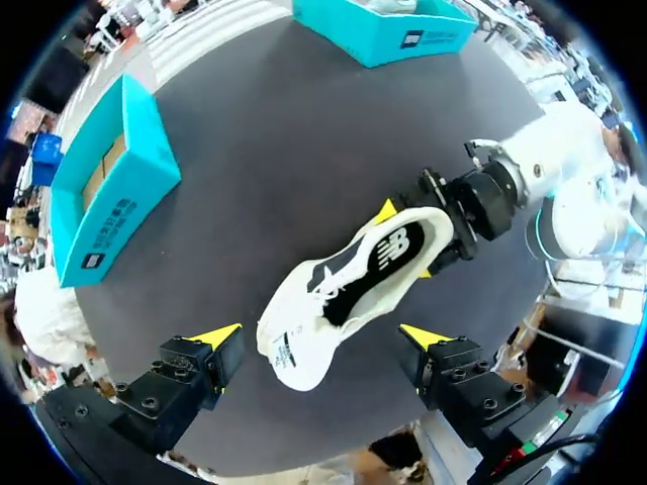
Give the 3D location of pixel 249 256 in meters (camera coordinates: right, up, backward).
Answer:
(-0.108, -0.013, -0.308)

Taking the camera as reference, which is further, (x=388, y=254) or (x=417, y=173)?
(x=417, y=173)

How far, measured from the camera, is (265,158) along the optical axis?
30.8cm

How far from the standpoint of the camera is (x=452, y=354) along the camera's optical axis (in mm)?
64

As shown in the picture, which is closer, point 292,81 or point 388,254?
point 388,254

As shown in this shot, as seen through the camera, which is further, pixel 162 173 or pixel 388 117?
pixel 388 117

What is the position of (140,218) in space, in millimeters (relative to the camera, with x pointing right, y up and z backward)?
(-342, 54, -293)

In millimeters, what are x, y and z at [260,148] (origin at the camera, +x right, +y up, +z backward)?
(-98, 160, -308)

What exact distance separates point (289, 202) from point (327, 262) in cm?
11.1

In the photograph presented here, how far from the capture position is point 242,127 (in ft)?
1.009

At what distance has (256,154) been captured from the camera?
0.308m

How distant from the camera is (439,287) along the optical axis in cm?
30.9

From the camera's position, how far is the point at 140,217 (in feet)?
0.952

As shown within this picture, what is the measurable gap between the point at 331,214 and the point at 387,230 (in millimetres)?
103

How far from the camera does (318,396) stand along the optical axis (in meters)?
0.307

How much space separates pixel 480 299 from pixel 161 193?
0.610m

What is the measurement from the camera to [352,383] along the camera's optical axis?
30.8cm

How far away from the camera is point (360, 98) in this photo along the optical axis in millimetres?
308

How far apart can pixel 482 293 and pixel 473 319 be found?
52 mm

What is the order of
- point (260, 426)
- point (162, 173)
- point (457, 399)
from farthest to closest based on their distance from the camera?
point (260, 426), point (162, 173), point (457, 399)

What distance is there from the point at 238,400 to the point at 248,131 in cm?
48.7

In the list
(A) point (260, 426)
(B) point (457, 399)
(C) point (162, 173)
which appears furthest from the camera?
(A) point (260, 426)

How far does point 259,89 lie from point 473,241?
431 mm
